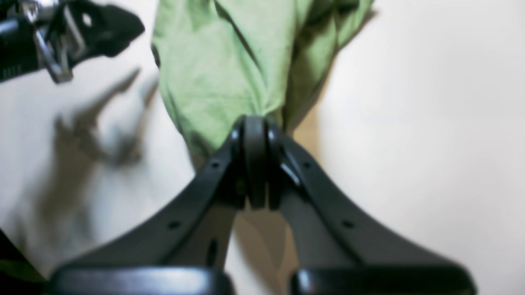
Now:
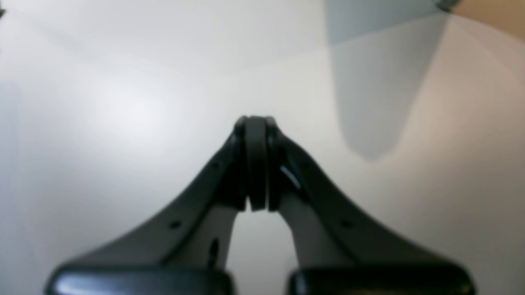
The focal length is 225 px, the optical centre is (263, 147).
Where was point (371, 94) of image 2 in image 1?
out of view
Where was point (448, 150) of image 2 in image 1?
out of view
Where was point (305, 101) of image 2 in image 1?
out of view
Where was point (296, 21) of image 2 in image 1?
out of view
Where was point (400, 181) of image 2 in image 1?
out of view
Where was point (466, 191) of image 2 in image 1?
out of view
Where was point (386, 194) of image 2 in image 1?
out of view
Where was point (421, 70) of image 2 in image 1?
out of view
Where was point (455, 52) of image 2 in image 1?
out of view
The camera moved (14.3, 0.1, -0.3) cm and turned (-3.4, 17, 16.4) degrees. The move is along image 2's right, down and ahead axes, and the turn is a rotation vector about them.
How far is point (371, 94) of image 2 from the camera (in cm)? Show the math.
In image 1: out of view, so can't triangulate
Estimated depth ≈ 27.0 cm
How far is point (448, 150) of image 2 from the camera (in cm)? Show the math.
In image 1: out of view, so can't triangulate
Estimated depth ≈ 25.7 cm
